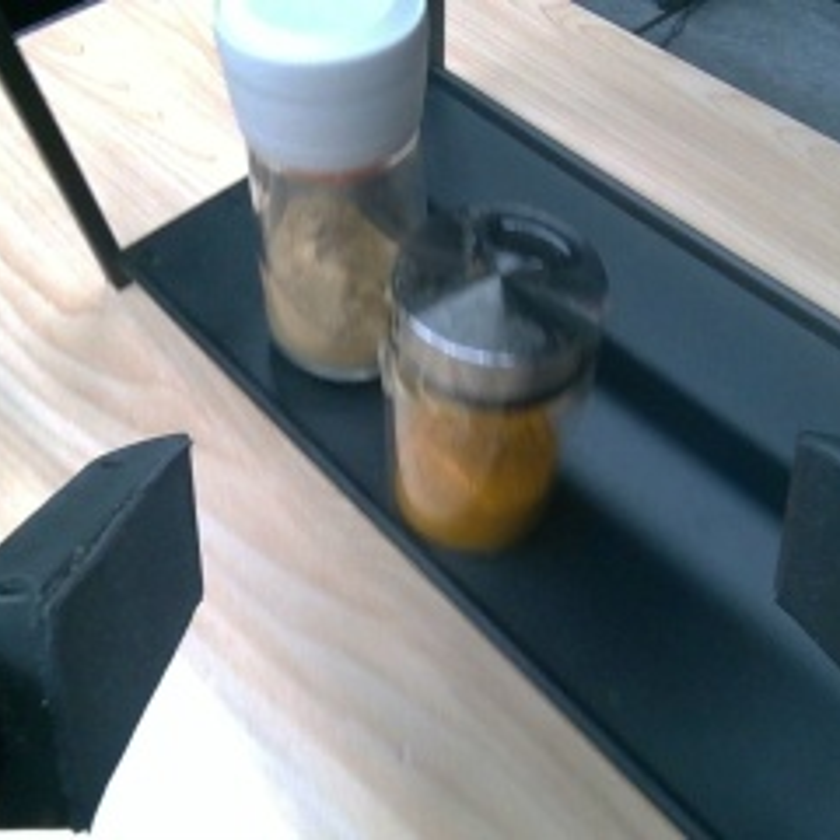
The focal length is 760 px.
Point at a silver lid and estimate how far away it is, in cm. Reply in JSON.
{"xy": [502, 278], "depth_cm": 18.2}
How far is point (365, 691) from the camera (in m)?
0.25
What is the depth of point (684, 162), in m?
0.38
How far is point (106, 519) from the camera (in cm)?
7.6
